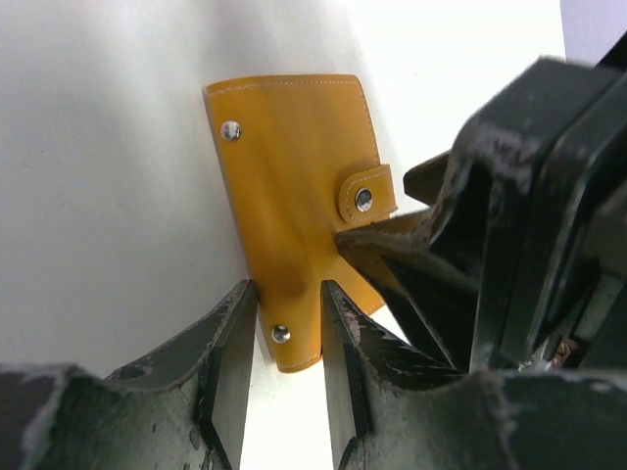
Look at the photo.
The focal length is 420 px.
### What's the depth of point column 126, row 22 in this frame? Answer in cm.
12.2

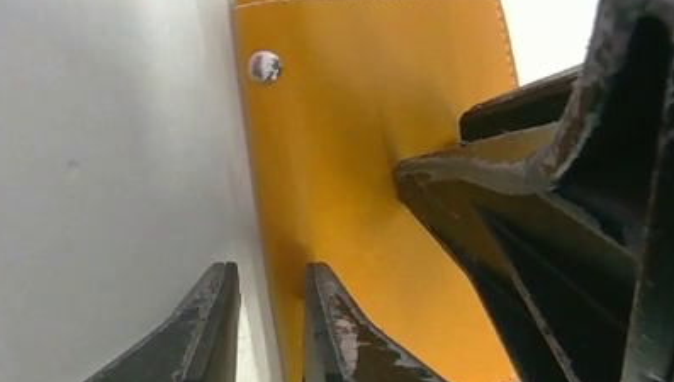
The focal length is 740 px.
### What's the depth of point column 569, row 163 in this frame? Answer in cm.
8.2

